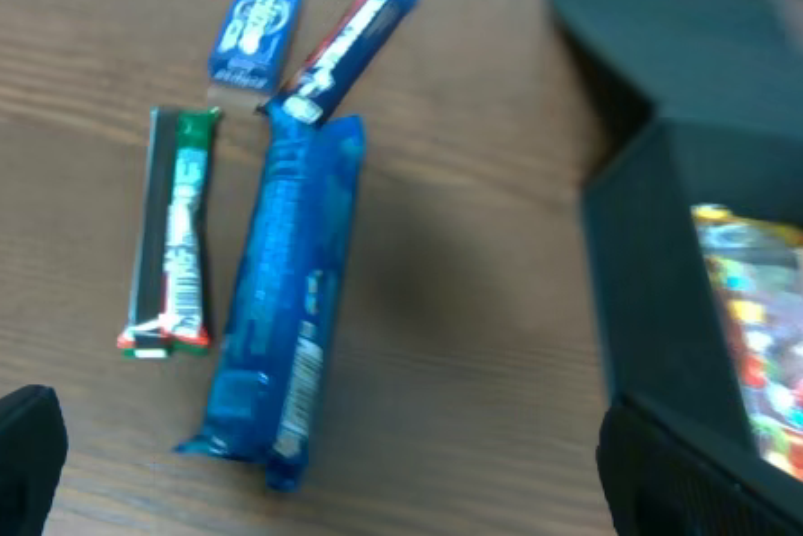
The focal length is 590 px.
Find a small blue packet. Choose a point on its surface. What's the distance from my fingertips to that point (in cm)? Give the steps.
Where the fingertips would meet: pixel (321, 420), depth: about 9.5 cm
Small blue packet: pixel (248, 55), depth: about 33.2 cm
Forward = object depth - fingertip depth = 33.2 - 9.5 = 23.7 cm
Right of the fingertips: about -4.4 cm
Down from the fingertips: about -12.3 cm
Total distance = sqrt(forward^2 + right^2 + down^2) = sqrt(23.7^2 + (-4.4)^2 + (-12.3)^2) = 27.1 cm
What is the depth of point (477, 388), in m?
0.280
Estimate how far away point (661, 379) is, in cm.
25.2
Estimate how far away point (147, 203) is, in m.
0.284
